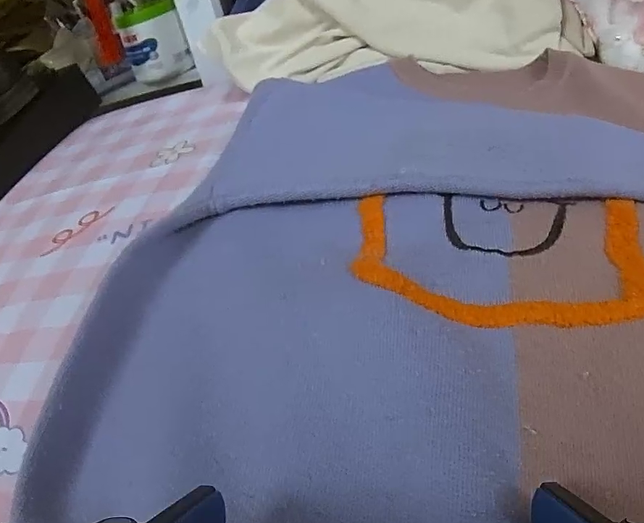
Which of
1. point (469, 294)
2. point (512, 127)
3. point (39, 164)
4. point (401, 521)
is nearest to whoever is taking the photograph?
point (401, 521)

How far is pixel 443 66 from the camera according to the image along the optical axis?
432mm

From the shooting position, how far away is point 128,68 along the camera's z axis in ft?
2.21

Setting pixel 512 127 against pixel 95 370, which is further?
pixel 512 127

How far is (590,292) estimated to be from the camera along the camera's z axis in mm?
201

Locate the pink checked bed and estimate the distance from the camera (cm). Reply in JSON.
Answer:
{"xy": [38, 268], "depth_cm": 34.3}

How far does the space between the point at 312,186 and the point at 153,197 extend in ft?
0.45

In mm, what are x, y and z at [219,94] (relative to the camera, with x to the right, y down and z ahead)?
(-104, -170, 521)

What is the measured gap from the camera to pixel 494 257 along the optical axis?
0.758 ft

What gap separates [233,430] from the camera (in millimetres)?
188

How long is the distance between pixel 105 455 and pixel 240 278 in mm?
104

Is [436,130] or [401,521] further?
[436,130]

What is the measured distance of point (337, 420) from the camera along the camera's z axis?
0.592 feet

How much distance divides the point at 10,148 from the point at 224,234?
14.37 inches

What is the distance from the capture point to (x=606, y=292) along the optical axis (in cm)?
19.9

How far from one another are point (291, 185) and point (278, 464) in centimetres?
17.4

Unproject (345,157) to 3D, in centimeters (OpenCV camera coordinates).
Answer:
(1.3, -6.2, 31.9)

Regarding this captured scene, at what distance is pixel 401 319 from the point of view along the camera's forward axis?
8.29 inches
